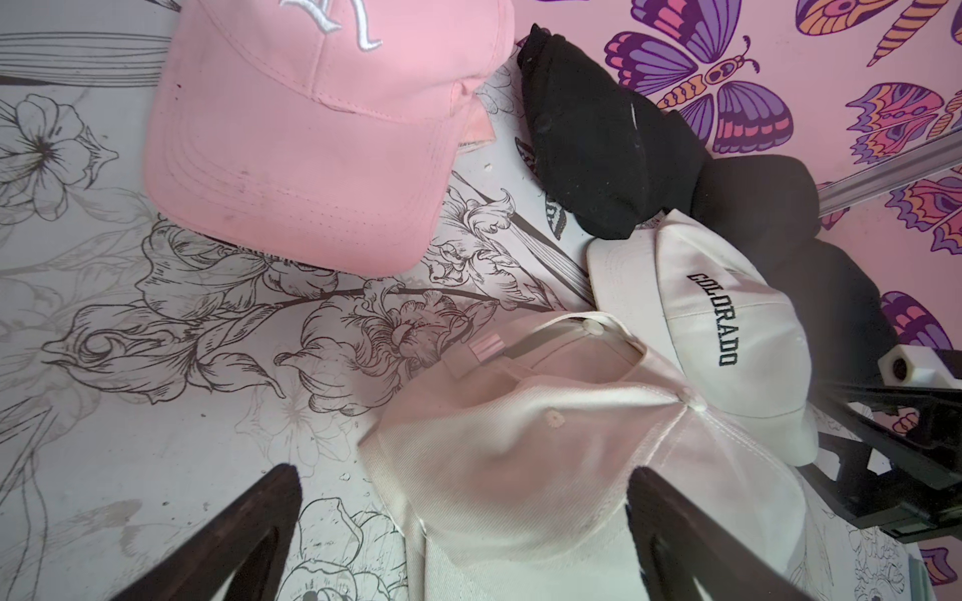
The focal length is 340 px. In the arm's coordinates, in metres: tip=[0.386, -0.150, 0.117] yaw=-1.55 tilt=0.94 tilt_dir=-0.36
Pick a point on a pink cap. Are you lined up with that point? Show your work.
Pink cap: pixel (318, 109)
Going straight down, the gripper lands at: (389, 465)
Offset right in the picture: about -0.057 m
Offset up in the picture: about 0.153 m
Picture right, in the arm's axes = (cos(yaw), sin(yaw)) = (cos(-1.55), sin(-1.55)) = (0.021, -1.000)
Picture up, in the arm's axes = (-sin(yaw), cos(yaw)) = (1.000, 0.021)
Move = offset right * picture right + offset up * picture up = -0.057 * (0.021, -1.000) + 0.153 * (1.000, 0.021) = (0.152, 0.060) m
New position = tip + move = (0.386, -0.150) + (0.152, 0.060) = (0.538, -0.090) m
Distance to move = sqrt(0.152^2 + 0.060^2) = 0.163 m
Lined up (within 0.02 m)? 0.163 >= 0.02, so no
